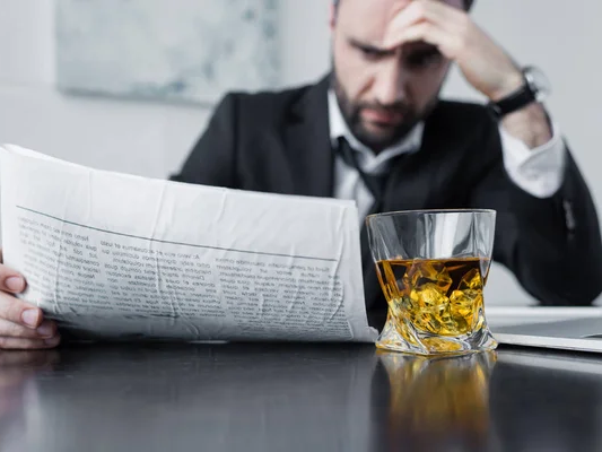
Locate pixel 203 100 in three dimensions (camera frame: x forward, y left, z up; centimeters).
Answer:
(202, 28, 37)

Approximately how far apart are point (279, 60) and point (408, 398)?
190 cm

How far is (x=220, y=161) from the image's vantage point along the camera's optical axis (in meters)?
1.64

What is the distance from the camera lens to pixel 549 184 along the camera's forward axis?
1399 millimetres

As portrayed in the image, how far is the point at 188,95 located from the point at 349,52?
604mm

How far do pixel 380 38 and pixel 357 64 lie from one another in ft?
0.24

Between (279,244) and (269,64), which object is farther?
(269,64)

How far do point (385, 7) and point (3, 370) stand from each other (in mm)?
1242

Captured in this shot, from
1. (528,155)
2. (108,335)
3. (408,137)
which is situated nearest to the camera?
(108,335)

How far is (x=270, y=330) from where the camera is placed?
60 centimetres

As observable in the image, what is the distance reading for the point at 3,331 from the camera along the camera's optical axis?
26.2 inches

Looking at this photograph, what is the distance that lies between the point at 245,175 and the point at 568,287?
0.75 m

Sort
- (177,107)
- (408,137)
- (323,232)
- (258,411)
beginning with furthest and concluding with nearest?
(177,107) → (408,137) → (323,232) → (258,411)

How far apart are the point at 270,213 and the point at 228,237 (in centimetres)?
4

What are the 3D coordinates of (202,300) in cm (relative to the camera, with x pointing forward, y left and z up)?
(58, 8, -6)

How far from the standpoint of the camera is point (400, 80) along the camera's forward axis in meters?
1.55

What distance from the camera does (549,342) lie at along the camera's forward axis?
0.53m

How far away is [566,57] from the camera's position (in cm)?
282

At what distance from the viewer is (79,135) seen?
1.84m

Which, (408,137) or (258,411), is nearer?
(258,411)

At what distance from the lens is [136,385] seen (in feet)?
1.38

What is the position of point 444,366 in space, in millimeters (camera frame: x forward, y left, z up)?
(470, -97, -95)

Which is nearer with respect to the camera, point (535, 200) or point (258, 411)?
point (258, 411)
